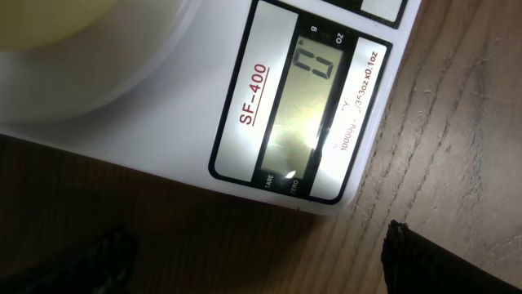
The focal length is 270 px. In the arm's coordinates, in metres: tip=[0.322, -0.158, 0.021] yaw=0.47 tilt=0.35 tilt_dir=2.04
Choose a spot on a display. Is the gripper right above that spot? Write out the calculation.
Display: pixel (316, 60)
Where the gripper would land: (260, 211)
Gap right in the image ≈ 0.020 m
Gap up in the image ≈ 0.066 m
Image right, in the arm's axes = (cos(yaw), sin(yaw)) = (cos(0.47), sin(0.47)) = (0.892, 0.453)
Image up, in the arm's axes = (-sin(yaw), cos(yaw)) = (-0.453, 0.892)
Move = gap right · image right + gap up · image up = 0.020 · (0.892, 0.453) + 0.066 · (-0.453, 0.892) = (-0.012, 0.068) m
Target = tip + move = (0.322, -0.158) + (-0.012, 0.068) = (0.310, -0.090) m
Length of the move = √((-0.012)² + 0.068²) = 0.069 m
Lined up (within 0.02 m)? 0.069 ≥ 0.02, so no
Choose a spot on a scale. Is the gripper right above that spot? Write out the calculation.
Scale: pixel (247, 122)
Where the gripper would land: (260, 211)
Gap right in the image ≈ -0.005 m
Gap up in the image ≈ 0.043 m
Image right, in the arm's axes = (cos(yaw), sin(yaw)) = (cos(0.47), sin(0.47)) = (0.892, 0.453)
Image up, in the arm's axes = (-sin(yaw), cos(yaw)) = (-0.453, 0.892)
Move = gap right · image right + gap up · image up = -0.005 · (0.892, 0.453) + 0.043 · (-0.453, 0.892) = (-0.024, 0.036) m
Target = tip + move = (0.322, -0.158) + (-0.024, 0.036) = (0.298, -0.122) m
Length of the move = √((-0.024)² + 0.036²) = 0.043 m
Lined up (within 0.02 m)? 0.043 ≥ 0.02, so no
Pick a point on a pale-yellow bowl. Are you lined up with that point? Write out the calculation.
Pale-yellow bowl: pixel (38, 21)
Where the gripper would land: (260, 211)
Gap right in the image ≈ -0.064 m
Gap up in the image ≈ 0.071 m
Image right, in the arm's axes = (cos(yaw), sin(yaw)) = (cos(0.47), sin(0.47)) = (0.892, 0.453)
Image up, in the arm's axes = (-sin(yaw), cos(yaw)) = (-0.453, 0.892)
Move = gap right · image right + gap up · image up = -0.064 · (0.892, 0.453) + 0.071 · (-0.453, 0.892) = (-0.089, 0.034) m
Target = tip + move = (0.322, -0.158) + (-0.089, 0.034) = (0.233, -0.124) m
Length of the move = √((-0.089)² + 0.034²) = 0.095 m
Lined up (within 0.02 m)? 0.095 ≥ 0.02, so no
